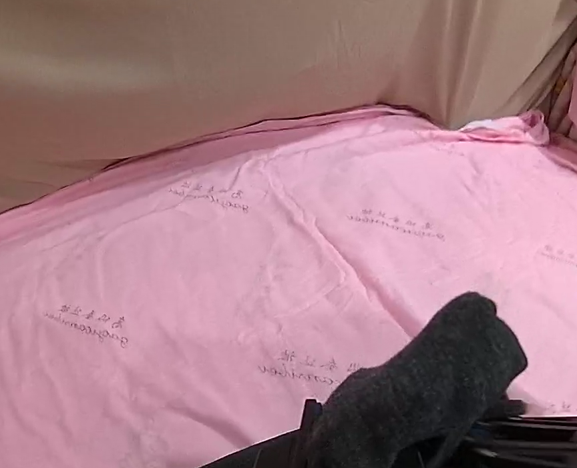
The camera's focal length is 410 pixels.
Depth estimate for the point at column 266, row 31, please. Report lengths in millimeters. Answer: 394 mm
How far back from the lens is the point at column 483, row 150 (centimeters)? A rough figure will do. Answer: 57 cm
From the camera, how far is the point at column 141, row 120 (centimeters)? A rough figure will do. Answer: 44 cm
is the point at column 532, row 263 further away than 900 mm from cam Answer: no
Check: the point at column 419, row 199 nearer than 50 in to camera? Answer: yes
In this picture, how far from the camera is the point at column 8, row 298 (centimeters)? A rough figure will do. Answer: 37 cm
